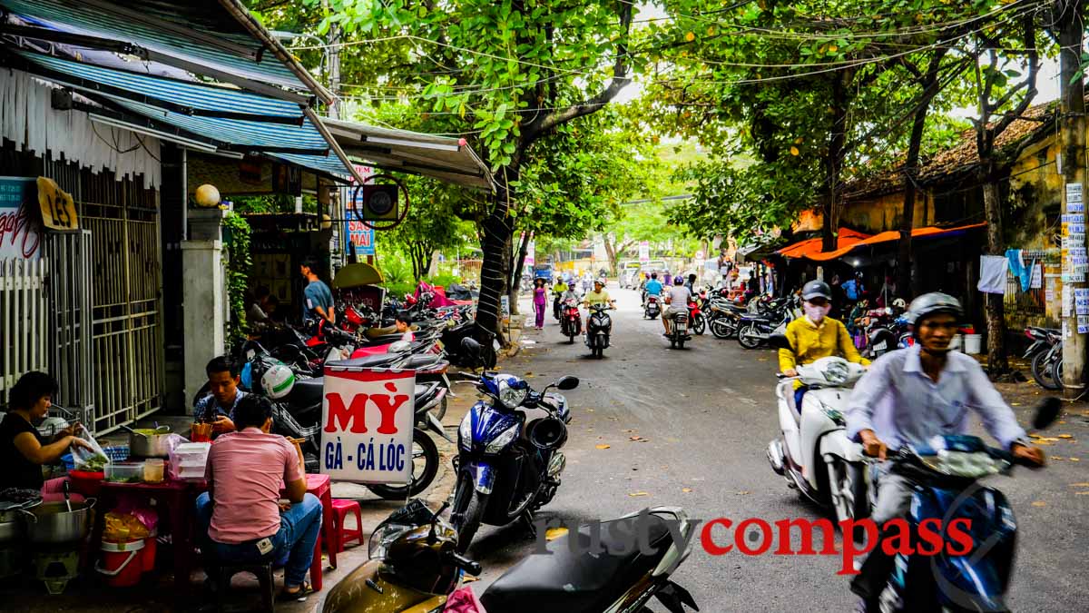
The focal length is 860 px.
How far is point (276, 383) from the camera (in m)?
6.363
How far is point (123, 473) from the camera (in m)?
4.633
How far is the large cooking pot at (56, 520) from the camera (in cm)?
449.2
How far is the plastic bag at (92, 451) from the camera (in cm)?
503.1
